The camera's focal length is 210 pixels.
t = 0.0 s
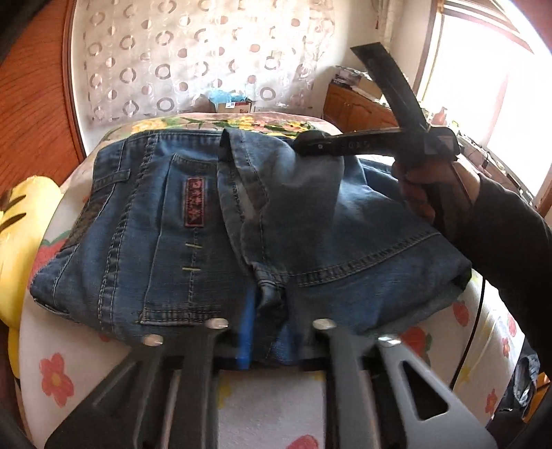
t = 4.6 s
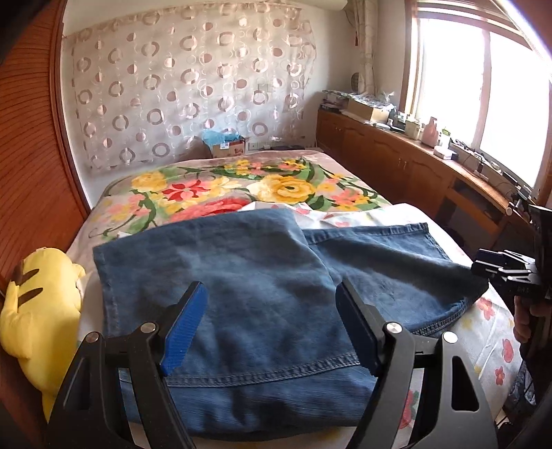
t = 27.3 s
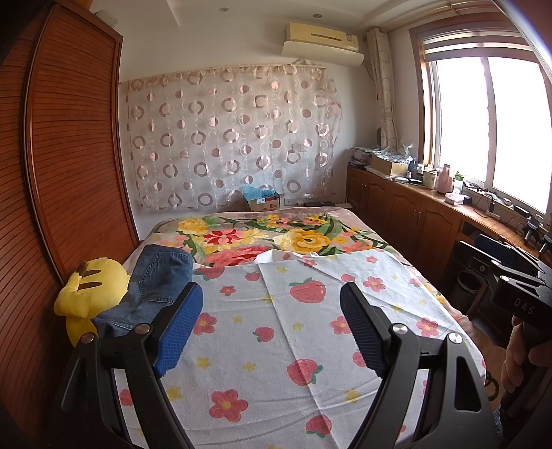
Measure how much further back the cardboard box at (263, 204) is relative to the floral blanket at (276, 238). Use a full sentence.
The cardboard box at (263, 204) sits deeper in the scene than the floral blanket at (276, 238), by 74.1 cm.
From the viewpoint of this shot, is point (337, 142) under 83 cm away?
No.
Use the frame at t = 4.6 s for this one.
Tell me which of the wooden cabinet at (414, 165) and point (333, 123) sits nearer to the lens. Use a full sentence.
Between the wooden cabinet at (414, 165) and point (333, 123), the lens is nearest to the wooden cabinet at (414, 165).
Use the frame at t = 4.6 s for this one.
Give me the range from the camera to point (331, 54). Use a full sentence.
The distance between the lens and point (331, 54) is 147.8 cm.
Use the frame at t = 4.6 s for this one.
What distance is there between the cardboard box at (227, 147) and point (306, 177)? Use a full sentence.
A string stretched from the cardboard box at (227, 147) to point (306, 177) would measure 81.5 cm.
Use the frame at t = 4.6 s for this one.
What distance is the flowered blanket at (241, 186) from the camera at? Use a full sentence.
The distance from the camera to the flowered blanket at (241, 186) is 98.7 cm.
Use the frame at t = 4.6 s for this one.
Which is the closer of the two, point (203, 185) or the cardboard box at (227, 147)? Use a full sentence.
In the depth comparison of point (203, 185) and the cardboard box at (227, 147), the closer one is point (203, 185).
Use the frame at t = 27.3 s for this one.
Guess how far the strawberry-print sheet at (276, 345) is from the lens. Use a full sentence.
The camera is separated from the strawberry-print sheet at (276, 345) by 30.7 cm.
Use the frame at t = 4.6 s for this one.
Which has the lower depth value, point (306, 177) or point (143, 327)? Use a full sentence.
Point (306, 177) and point (143, 327) differ in depth, and the closer of them is point (143, 327).
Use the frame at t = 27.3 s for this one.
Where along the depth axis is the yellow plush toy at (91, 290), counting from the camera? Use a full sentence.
The yellow plush toy at (91, 290) appears at a camera distance of 46.6 cm.
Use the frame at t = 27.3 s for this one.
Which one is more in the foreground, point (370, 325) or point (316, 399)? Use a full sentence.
Between point (370, 325) and point (316, 399), the one closer to the camera is point (370, 325).
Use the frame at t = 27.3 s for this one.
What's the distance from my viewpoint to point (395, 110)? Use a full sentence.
Point (395, 110) is at a depth of 162.4 cm.
